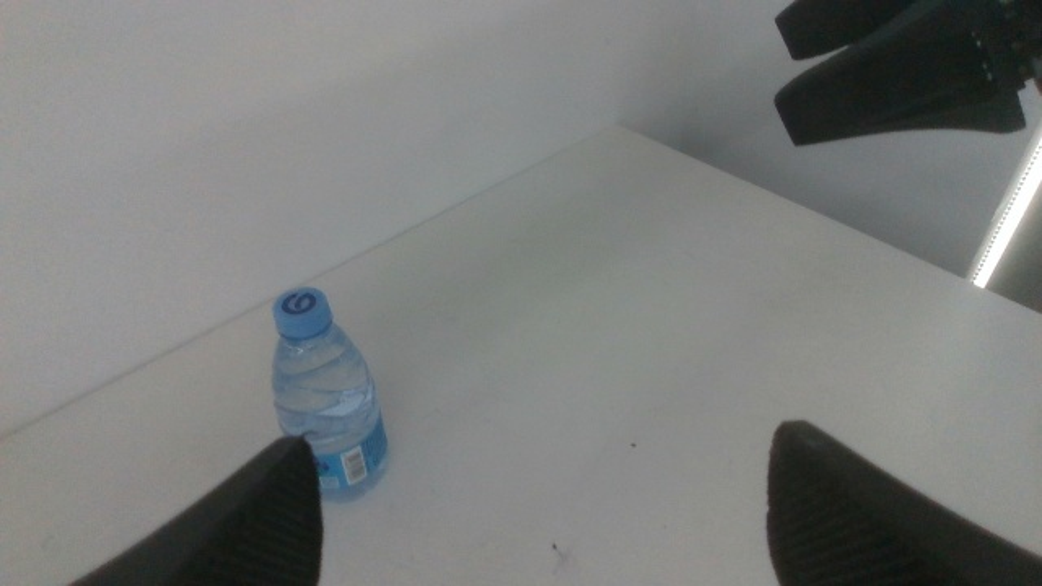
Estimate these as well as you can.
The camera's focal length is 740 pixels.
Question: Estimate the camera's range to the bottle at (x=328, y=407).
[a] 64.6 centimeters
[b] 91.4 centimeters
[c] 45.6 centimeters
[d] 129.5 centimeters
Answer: [c] 45.6 centimeters

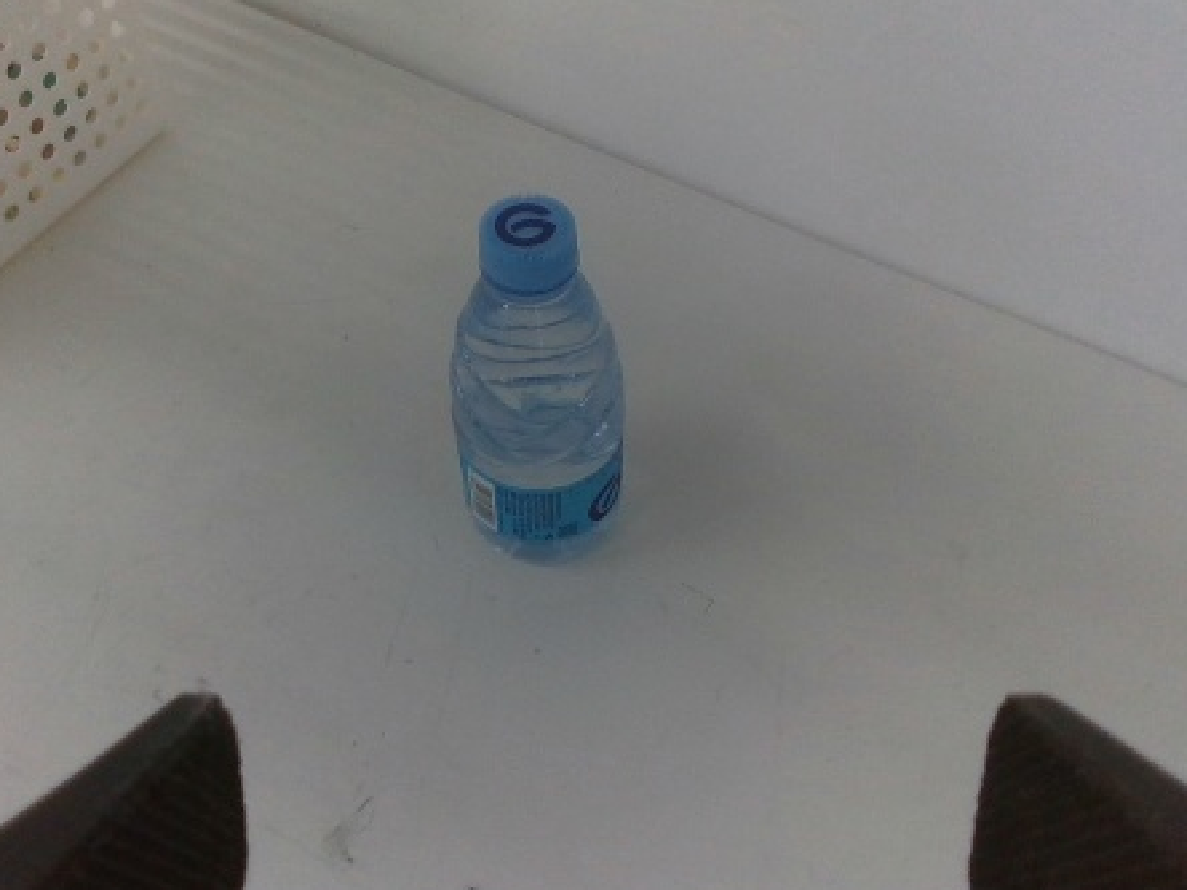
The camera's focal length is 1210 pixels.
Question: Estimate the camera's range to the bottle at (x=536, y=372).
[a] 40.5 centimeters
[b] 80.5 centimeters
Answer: [a] 40.5 centimeters

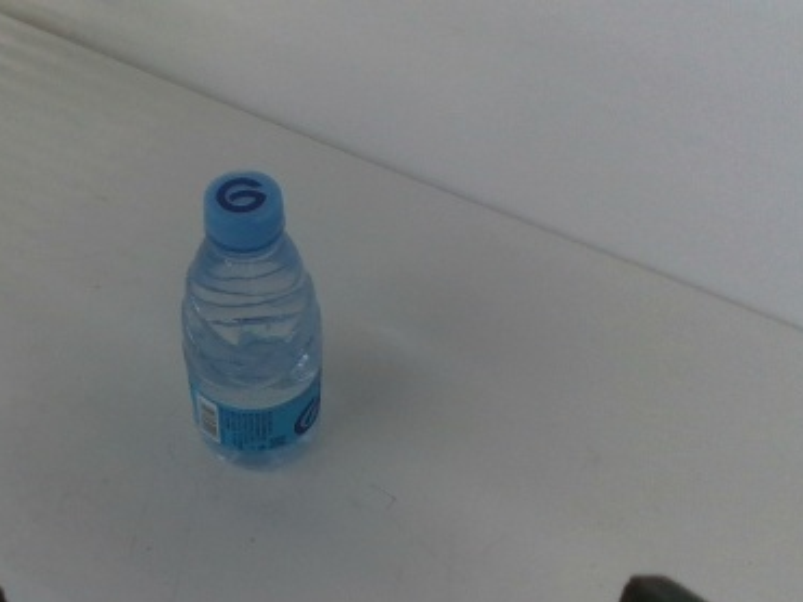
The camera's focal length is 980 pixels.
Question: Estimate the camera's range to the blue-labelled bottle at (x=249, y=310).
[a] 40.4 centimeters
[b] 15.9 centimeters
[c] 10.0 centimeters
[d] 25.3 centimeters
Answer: [a] 40.4 centimeters

